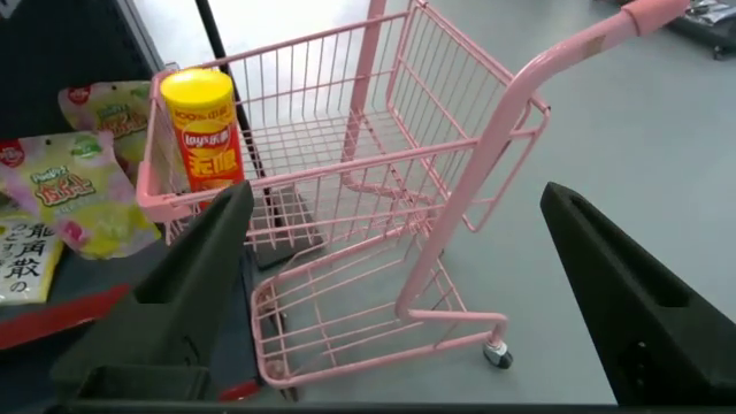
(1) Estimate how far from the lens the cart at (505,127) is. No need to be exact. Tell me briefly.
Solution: The z-distance from the camera to the cart at (505,127) is 0.41 metres.
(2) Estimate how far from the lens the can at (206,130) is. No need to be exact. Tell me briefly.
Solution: The z-distance from the camera to the can at (206,130) is 0.40 metres.
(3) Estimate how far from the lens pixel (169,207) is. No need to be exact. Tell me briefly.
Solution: The z-distance from the camera to pixel (169,207) is 0.41 metres.
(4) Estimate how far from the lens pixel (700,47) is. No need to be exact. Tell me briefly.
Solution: The z-distance from the camera to pixel (700,47) is 2.15 metres.
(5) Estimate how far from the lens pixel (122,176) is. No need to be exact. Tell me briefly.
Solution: The z-distance from the camera to pixel (122,176) is 0.55 metres.
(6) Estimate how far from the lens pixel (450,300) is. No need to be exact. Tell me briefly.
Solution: The z-distance from the camera to pixel (450,300) is 1.15 metres.
